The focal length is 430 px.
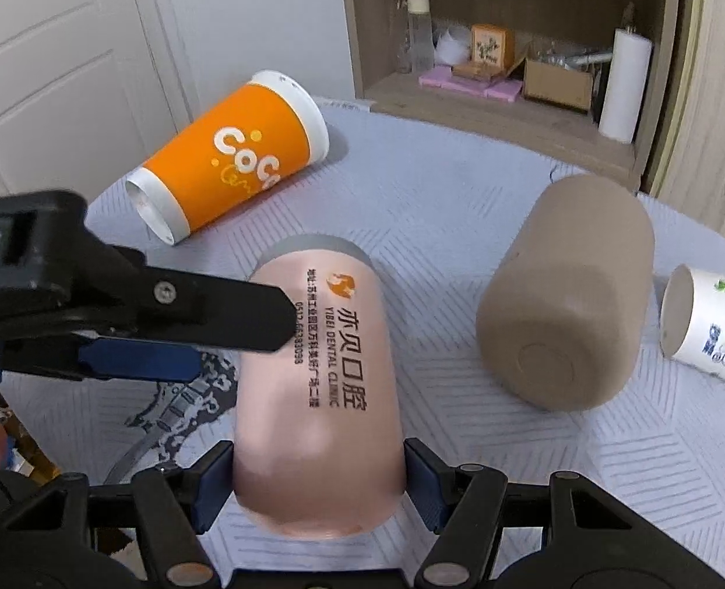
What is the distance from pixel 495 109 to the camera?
25.34 inches

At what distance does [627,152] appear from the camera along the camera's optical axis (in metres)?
0.561

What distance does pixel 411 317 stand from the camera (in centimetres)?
23.6

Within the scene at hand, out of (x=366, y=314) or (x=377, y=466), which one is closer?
(x=377, y=466)

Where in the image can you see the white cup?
[722,335]

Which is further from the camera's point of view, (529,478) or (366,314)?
(529,478)

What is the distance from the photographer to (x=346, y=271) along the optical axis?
0.156m

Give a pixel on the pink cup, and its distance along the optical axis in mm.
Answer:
[320,378], 124 mm

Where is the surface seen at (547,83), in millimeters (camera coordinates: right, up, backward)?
(319, 365, -630)

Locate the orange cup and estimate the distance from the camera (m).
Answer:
(228, 154), 0.271 m

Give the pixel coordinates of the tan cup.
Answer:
(565, 298)

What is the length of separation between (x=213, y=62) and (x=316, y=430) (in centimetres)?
145.7

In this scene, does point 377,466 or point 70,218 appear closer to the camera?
point 70,218

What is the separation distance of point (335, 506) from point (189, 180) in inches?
8.95

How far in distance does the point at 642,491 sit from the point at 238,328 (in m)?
0.191

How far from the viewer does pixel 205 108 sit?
138.7 cm

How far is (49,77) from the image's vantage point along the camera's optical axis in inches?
33.80

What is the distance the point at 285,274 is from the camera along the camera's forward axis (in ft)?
0.497

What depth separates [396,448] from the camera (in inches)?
4.80

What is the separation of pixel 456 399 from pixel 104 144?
134.8 centimetres

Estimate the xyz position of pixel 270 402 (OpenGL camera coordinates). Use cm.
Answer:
(-2.6, -3.1, -12.0)
